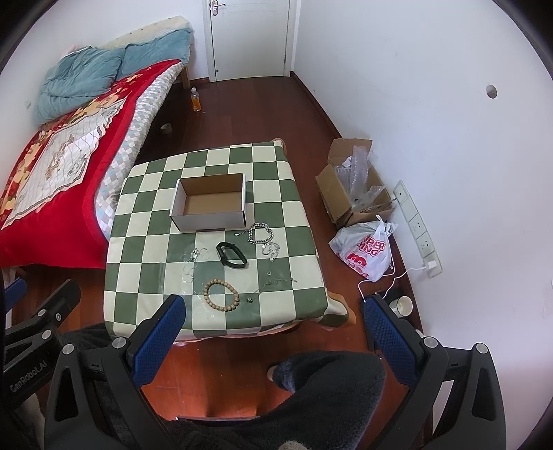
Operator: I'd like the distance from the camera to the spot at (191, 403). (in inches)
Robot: about 24.4 in
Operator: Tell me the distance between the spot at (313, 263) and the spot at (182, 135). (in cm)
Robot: about 142.2 cm
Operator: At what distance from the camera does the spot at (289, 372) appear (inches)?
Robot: about 19.6 in
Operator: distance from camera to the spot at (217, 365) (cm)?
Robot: about 71.8 cm
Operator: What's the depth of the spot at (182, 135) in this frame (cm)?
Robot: about 136.2 cm
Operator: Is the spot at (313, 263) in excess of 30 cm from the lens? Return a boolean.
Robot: true
